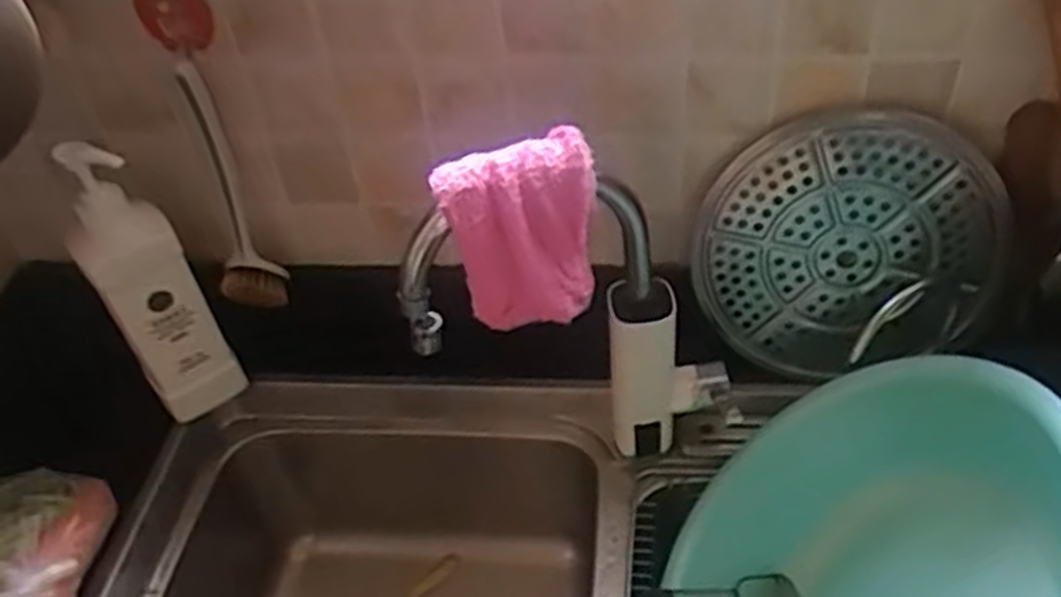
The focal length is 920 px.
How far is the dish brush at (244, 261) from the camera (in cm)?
82.0
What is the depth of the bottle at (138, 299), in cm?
83.3
